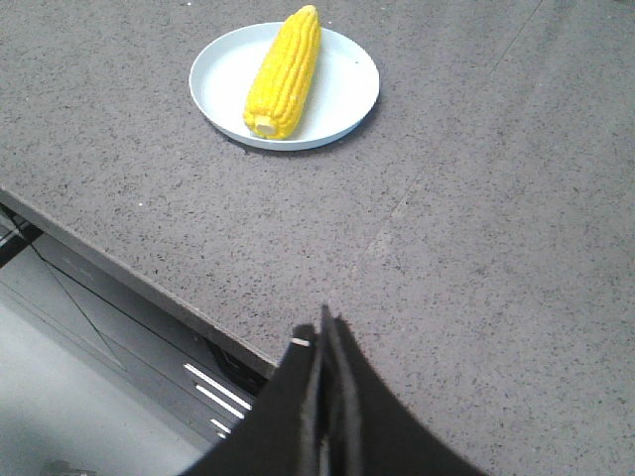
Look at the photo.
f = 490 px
**Measured from the camera, is the spot at <469, 227> farther than the spot at <506, 59>? (yes/no)**
no

**Measured from the camera, is the spot at <74, 440> farther than the spot at <523, 104>? (yes/no)**
yes

**Measured from the camera, is the spot at <320, 51> farther than the spot at <59, 178>? (yes/no)**
yes

**Quick one: depth of the spot at <411, 364>?**
33.2 centimeters

**distance the spot at <74, 440> and the spot at <320, 51>**
99.0 centimeters

